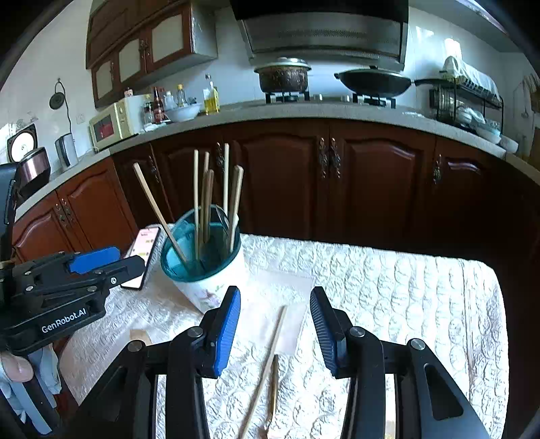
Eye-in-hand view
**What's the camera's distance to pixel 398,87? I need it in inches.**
21.7

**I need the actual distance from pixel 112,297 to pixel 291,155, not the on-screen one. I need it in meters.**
0.695

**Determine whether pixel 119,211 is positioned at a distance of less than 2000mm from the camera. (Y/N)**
Y

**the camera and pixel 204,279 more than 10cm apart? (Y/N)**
Y

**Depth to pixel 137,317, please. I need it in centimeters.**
30.8

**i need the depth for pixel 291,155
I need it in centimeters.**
70.5

